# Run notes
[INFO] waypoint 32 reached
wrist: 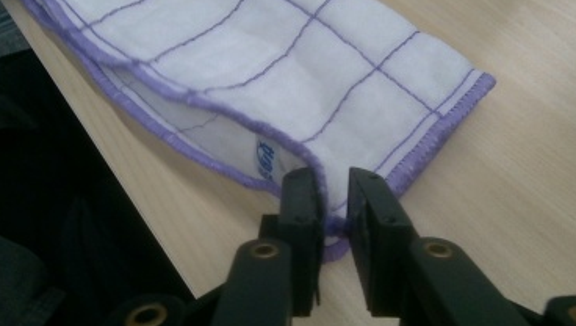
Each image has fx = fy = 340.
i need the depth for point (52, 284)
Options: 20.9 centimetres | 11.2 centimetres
20.9 centimetres
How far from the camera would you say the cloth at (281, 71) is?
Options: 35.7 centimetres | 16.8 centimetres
16.8 centimetres
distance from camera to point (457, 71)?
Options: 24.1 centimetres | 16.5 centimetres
16.5 centimetres
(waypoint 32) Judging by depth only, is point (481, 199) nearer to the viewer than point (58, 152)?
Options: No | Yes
Yes
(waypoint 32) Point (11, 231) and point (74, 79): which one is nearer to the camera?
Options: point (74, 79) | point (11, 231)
point (74, 79)
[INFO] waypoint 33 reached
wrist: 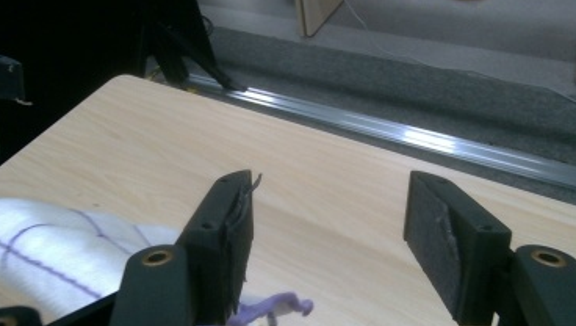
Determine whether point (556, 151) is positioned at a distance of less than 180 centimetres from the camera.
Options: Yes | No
Yes
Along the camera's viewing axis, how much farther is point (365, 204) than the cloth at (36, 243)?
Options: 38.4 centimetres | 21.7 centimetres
21.7 centimetres
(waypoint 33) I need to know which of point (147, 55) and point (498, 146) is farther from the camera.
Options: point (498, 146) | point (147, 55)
point (147, 55)
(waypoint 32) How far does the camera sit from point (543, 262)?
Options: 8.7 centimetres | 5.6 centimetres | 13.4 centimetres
13.4 centimetres
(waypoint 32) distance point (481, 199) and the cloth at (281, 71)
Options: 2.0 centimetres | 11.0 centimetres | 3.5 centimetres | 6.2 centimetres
11.0 centimetres
